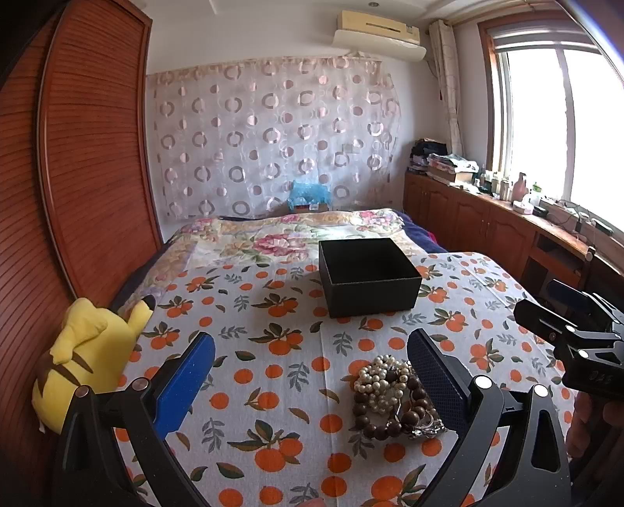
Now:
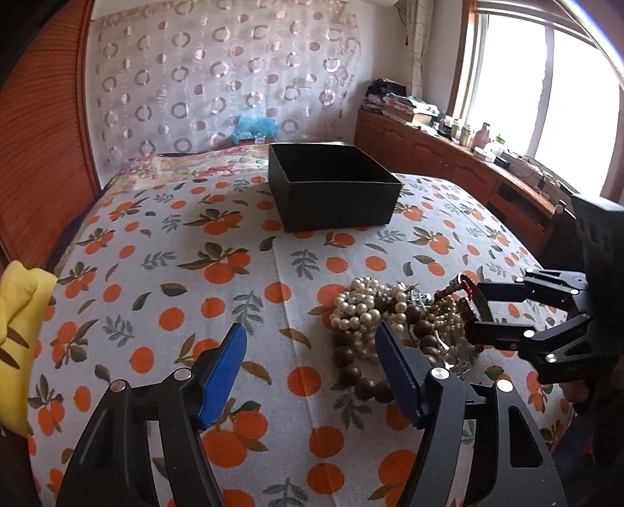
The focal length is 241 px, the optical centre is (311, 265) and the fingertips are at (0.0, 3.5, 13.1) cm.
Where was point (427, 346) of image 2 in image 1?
[418, 406]
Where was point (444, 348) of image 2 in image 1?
[432, 407]
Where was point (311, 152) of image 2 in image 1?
[352, 248]
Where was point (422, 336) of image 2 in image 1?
[417, 399]
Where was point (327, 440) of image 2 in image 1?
[340, 462]
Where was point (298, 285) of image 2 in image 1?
[335, 360]
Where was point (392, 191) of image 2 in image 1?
[415, 284]
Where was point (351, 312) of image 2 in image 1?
[369, 381]
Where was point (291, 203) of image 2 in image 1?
[334, 299]
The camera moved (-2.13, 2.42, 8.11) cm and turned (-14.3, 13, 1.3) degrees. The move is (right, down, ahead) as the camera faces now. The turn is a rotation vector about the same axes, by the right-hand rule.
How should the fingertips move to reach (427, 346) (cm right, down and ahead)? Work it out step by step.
In image 1: (418, 406)
Lens distortion: too large to triangulate
Depth ≈ 13.8 cm
Right of the camera ≈ 7.6 cm
Down from the camera ≈ 5.3 cm
From the fingertips = (right, down, depth) − fingertips = (7.6, 5.3, 13.8) − (0.0, 3.5, 13.1) = (7.6, 1.8, 0.7) cm
Would the fingertips close on that exact spot? no
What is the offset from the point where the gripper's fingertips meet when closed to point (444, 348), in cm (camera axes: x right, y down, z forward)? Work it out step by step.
In image 1: (432, 407)
Lens distortion: too large to triangulate
Depth ≈ 13.9 cm
Right of the camera ≈ 9.0 cm
Down from the camera ≈ 5.6 cm
From the fingertips = (right, down, depth) − fingertips = (9.0, 5.6, 13.9) − (0.0, 3.5, 13.1) = (9.0, 2.1, 0.8) cm
Would the fingertips close on that exact spot? no
